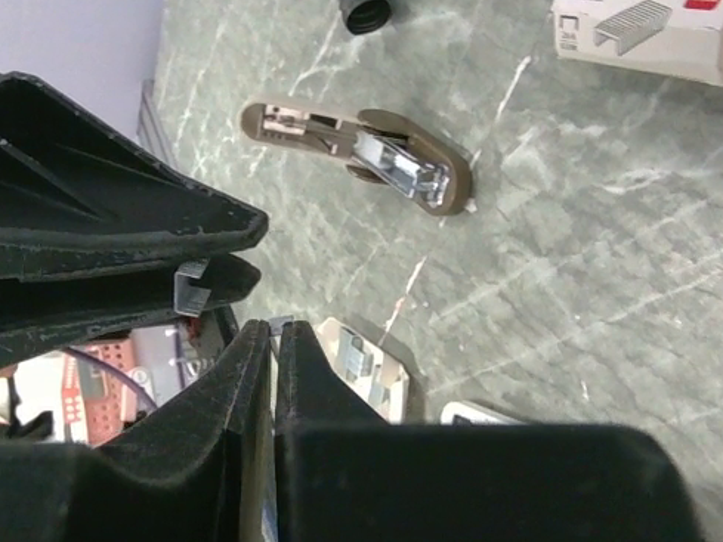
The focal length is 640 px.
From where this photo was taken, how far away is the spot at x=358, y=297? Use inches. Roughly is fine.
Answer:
14in
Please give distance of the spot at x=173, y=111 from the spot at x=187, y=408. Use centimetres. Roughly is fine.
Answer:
61cm
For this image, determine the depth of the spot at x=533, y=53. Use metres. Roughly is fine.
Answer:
0.23m
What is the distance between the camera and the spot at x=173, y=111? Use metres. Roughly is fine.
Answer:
0.65m
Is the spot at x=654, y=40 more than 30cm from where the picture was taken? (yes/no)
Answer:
no
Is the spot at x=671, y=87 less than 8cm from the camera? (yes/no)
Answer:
no
